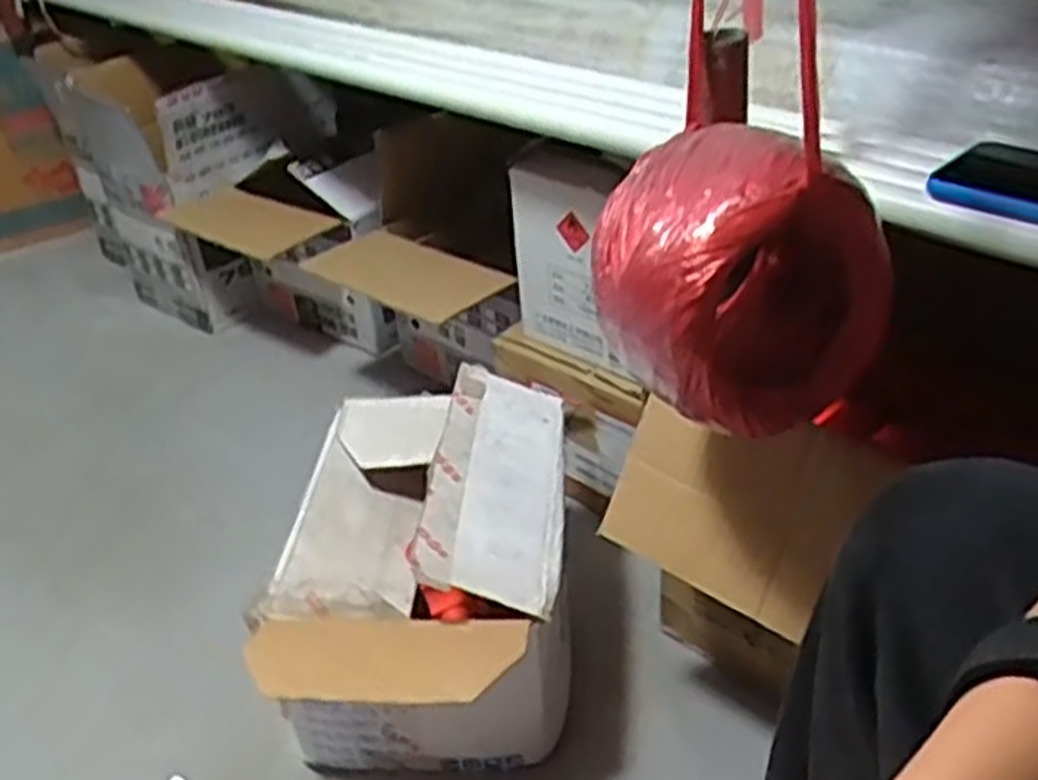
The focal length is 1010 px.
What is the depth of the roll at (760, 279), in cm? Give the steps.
Edge pixels: (741, 124), (741, 433)
Real size ≈ 17.7 cm
Size in pixels = 433 - 124 = 309 px
Depth = focal length × real size / size in pixels = 1010 × 17.7 / 309 = 57.9 cm
